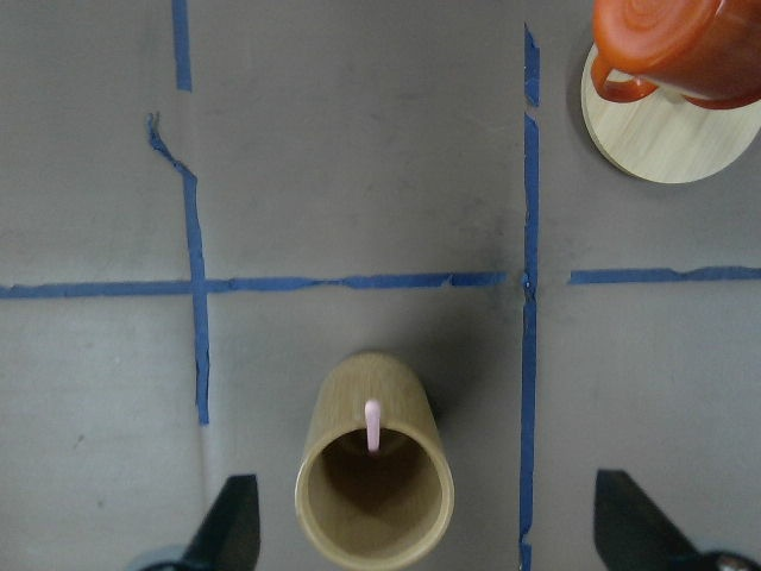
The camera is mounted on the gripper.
how far is the hand from the bamboo holder at (369, 387) at the finger tips
In inches, please.
6.4 inches

